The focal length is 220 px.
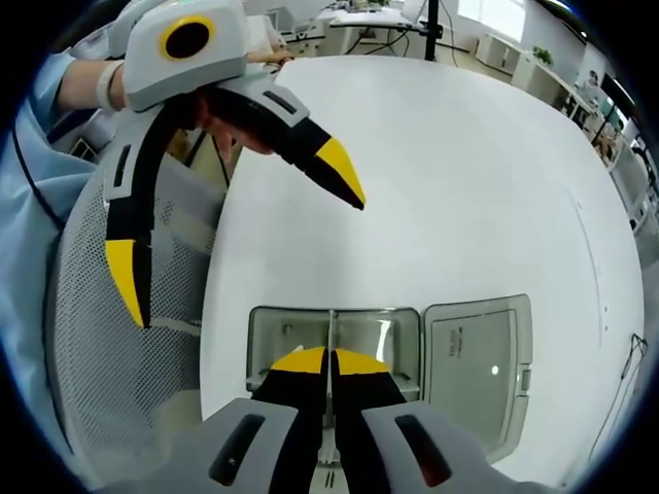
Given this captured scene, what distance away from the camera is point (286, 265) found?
0.20 m

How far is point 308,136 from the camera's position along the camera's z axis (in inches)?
4.73

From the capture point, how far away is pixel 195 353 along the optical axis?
22.3 centimetres

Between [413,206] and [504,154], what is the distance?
0.697 feet

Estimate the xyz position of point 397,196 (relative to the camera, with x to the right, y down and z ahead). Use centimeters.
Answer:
(7.2, -5.9, 21.8)

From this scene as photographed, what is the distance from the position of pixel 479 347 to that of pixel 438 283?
7.1 cm

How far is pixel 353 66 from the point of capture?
1.208 feet

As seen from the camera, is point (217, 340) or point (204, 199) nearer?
point (217, 340)

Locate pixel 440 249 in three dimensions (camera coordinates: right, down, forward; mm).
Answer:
(106, -2, 191)

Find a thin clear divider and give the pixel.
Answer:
(330, 327)

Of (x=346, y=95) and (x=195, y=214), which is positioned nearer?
(x=195, y=214)

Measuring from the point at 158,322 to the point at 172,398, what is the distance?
0.342ft

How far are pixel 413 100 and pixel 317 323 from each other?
0.38 m

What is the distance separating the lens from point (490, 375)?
0.394 ft

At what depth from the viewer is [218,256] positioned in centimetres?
21.3

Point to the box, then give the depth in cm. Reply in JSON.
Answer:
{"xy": [279, 329], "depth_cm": 17.8}

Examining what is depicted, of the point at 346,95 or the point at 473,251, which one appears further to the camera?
the point at 346,95

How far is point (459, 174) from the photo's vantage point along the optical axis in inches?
8.77

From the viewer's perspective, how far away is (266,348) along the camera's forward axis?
158 mm
